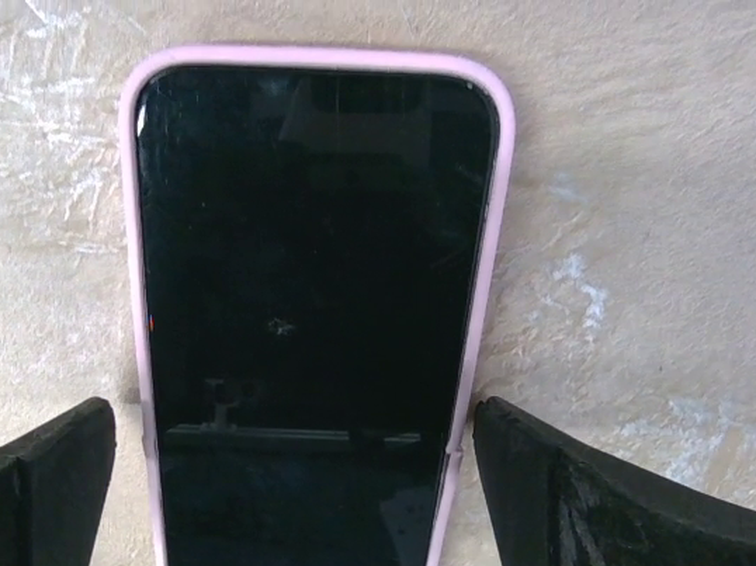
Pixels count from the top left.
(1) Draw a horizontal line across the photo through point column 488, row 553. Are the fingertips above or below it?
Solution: Above.
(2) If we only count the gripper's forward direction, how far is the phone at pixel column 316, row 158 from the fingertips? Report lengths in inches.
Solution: Roughly 0.8 inches.
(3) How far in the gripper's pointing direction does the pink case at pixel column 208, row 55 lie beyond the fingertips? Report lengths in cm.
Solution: Roughly 3.0 centimetres.
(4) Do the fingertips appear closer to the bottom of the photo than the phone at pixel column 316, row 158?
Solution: Yes.
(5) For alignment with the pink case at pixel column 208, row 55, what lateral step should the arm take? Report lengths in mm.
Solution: 15 millimetres to the left.
